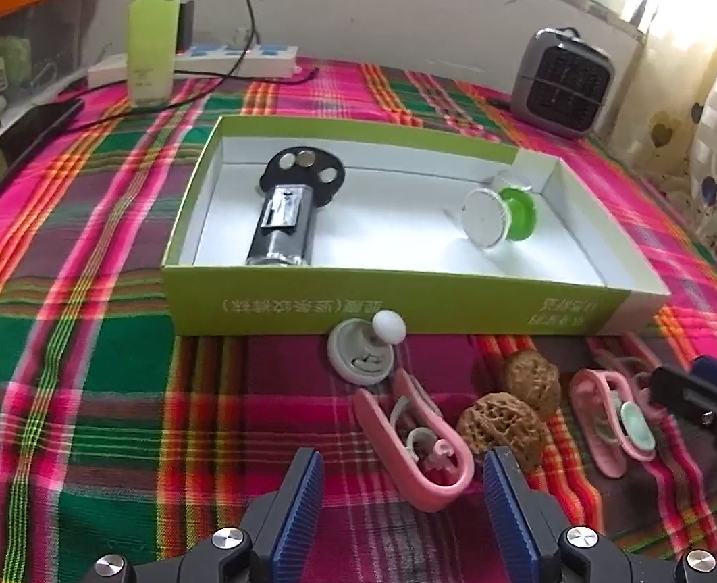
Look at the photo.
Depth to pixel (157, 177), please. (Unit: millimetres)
The depth of pixel (157, 177) is 239 mm.
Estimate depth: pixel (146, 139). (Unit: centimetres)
Pixel (146, 139) has a depth from the camera of 28 cm.
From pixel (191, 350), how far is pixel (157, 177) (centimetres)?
Straight-line distance, pixel (191, 350) to pixel (157, 177): 14 cm.
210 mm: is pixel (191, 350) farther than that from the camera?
no
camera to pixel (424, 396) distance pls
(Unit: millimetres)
Pixel (424, 396) has a depth from the camera of 135 mm.
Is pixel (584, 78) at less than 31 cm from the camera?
no
